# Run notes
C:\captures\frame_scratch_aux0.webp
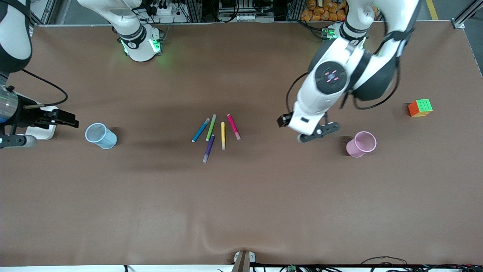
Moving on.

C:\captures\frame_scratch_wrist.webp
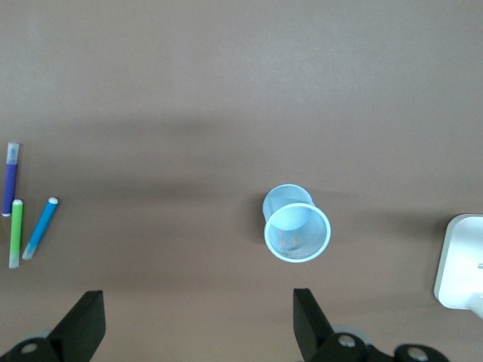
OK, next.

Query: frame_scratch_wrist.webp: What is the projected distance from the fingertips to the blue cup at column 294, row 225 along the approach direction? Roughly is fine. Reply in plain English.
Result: Roughly 36cm.
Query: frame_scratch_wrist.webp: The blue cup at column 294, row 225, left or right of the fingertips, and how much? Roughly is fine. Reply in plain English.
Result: Best guess: 14cm to the right.
